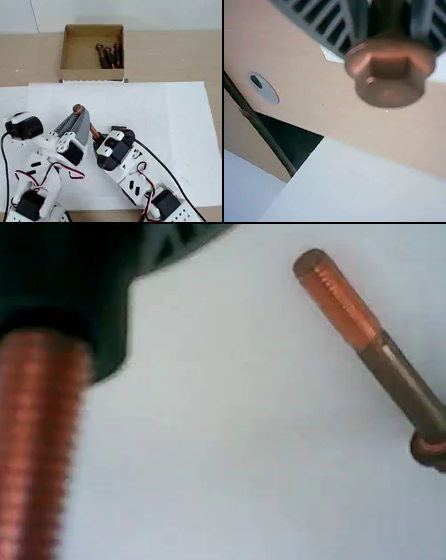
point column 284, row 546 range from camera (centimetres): 21.8
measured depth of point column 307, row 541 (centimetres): 22.1
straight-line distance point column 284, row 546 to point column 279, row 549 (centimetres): 0.3
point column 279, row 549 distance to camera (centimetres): 21.6
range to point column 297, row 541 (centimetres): 22.1
